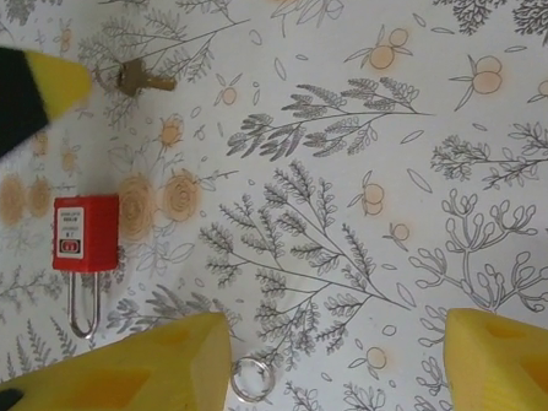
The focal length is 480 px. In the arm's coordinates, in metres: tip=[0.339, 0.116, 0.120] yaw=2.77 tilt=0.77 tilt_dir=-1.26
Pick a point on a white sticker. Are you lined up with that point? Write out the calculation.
White sticker: at (70, 217)
Going straight down, the gripper lands at: (479, 273)
Error right in the image ≈ -0.238 m
Error up in the image ≈ 0.023 m
Image right, in the arm's axes = (cos(yaw), sin(yaw)) = (cos(2.77), sin(2.77)) = (-0.932, 0.363)
Image up, in the arm's axes = (-sin(yaw), cos(yaw)) = (-0.363, -0.932)
Move = error right × image right + error up × image up = -0.238 × (-0.932, 0.363) + 0.023 × (-0.363, -0.932) = (0.213, -0.108) m
Goal = tip + move = (0.339, 0.116) + (0.213, -0.108) = (0.552, 0.008) m
Distance to move = √(0.213² + (-0.108)²) = 0.239 m
Lined up (within 0.02 m)? 0.239 ≥ 0.02, so no
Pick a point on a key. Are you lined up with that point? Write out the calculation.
Key: at (133, 77)
Going straight down, the gripper lands at: (479, 273)
Error right in the image ≈ -0.206 m
Error up in the image ≈ 0.110 m
Image right, in the arm's axes = (cos(yaw), sin(yaw)) = (cos(2.77), sin(2.77)) = (-0.932, 0.363)
Image up, in the arm's axes = (-sin(yaw), cos(yaw)) = (-0.363, -0.932)
Move = error right × image right + error up × image up = -0.206 × (-0.932, 0.363) + 0.110 × (-0.363, -0.932) = (0.152, -0.177) m
Goal = tip + move = (0.339, 0.116) + (0.152, -0.177) = (0.491, -0.061) m
Distance to move = √(0.152² + (-0.177)²) = 0.233 m
Lined up (within 0.02 m)? 0.233 ≥ 0.02, so no
